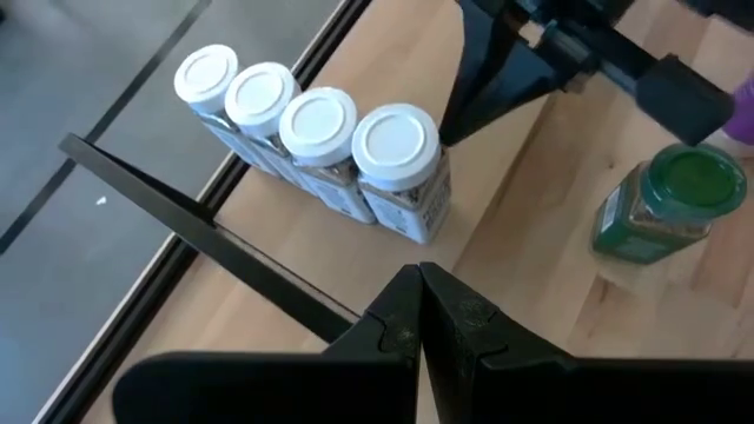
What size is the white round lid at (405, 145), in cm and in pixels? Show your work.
True span ~ 4.3 cm
Edges: (352, 153), (439, 141)
Span in the image = sqrt((439 - 352)**2 + (153 - 141)**2) = 88 px
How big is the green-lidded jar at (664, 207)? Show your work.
True span ~ 9.5 cm
Edges: (613, 255), (724, 152)
Span in the image = sqrt((724 - 613)**2 + (255 - 152)**2) = 151 px
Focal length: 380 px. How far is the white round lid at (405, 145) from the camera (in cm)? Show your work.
Depth = focal length * true span / span in the image = 380 * 4.3 / 88 = 18.6 cm
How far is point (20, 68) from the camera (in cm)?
192.0
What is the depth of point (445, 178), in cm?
23.0
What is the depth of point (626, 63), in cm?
16.2
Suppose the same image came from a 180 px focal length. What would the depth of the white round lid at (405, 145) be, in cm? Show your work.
Depth = focal length * true span / span in the image = 180 * 4.3 / 88 = 8.8 cm
